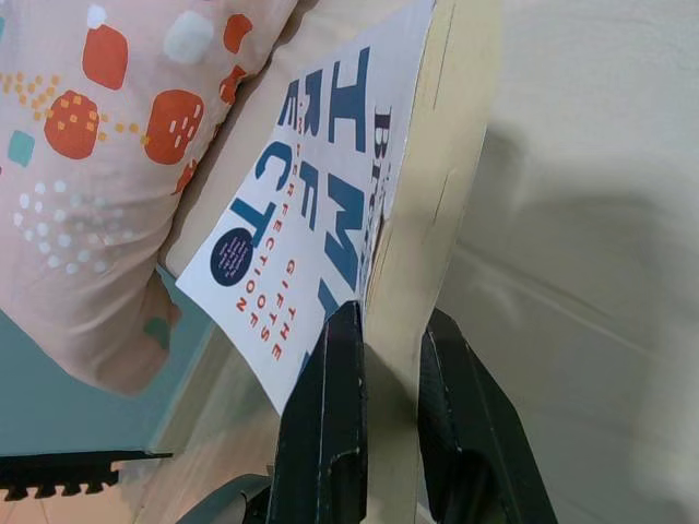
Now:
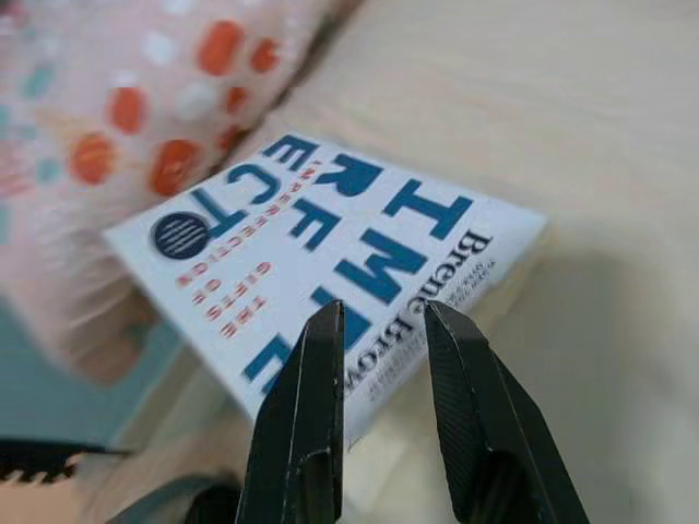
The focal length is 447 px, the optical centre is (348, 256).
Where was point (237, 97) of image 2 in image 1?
[237, 29]
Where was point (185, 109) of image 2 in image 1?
[177, 50]
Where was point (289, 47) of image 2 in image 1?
out of view
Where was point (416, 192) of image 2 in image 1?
moved
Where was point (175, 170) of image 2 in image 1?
[176, 131]
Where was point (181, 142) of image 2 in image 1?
[179, 94]
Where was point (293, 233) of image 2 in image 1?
moved
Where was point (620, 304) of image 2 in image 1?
out of view
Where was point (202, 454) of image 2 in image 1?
[244, 448]
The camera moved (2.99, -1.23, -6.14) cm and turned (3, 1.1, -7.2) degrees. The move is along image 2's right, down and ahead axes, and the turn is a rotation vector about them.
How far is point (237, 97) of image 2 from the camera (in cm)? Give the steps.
In image 1: (237, 29)
Lens distortion: small
Corrected for the turn = (237, 29) rotated by (-3, -1.1, 7.2) degrees = (258, 45)
Parallax in y = 45 - 97 = -52 px
Pixels from centre = 45 - 256 = -211 px
Depth = (focal length · move down - pixels from centre · move ahead) / parallax = (447 · (-1.23) - (-211) · (-6.14)) / (-52) = (-549.81 - 1295.54) / (-52) = -1845.35 / (-52) = 35.5 cm
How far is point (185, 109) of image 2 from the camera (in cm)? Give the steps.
In image 1: (177, 50)
Lens distortion: small
Corrected for the turn = (177, 50) rotated by (-3, -1.1, 7.2) degrees = (197, 57)
Parallax in y = 57 - 109 = -52 px
Pixels from centre = 57 - 256 = -199 px
Depth = (focal length · move down - pixels from centre · move ahead) / parallax = (447 · (-1.23) - (-199) · (-6.14)) / (-52) = (-549.81 - 1221.86) / (-52) = -1771.67 / (-52) = 34.1 cm
